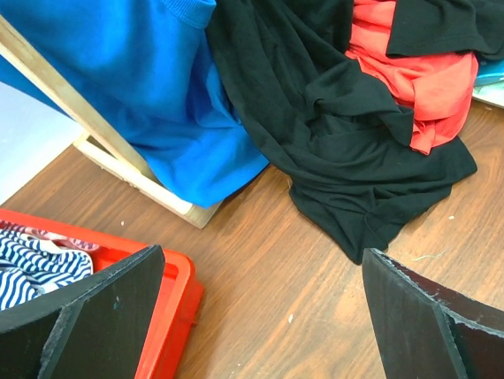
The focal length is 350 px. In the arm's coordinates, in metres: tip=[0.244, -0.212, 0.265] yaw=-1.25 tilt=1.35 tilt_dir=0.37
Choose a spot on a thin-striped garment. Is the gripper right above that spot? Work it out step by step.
Thin-striped garment: at (36, 263)
Spot straight below the gripper: (327, 334)
Offset right in the picture ≈ -0.360 m
Offset up in the picture ≈ 0.091 m
Picture right, in the arm's axes = (cos(yaw), sin(yaw)) = (cos(-1.25), sin(-1.25)) = (0.315, -0.949)
Picture up, in the arm's axes = (-sin(yaw), cos(yaw)) = (0.949, 0.315)
Move = offset right × picture right + offset up × picture up = -0.360 × (0.315, -0.949) + 0.091 × (0.949, 0.315) = (-0.027, 0.370) m
New position = tip + move = (0.244, -0.212) + (-0.027, 0.370) = (0.217, 0.158) m
Length of the move = √((-0.027)² + 0.370²) = 0.371 m
Lined up (within 0.02 m)? 0.371 ≥ 0.02, so no
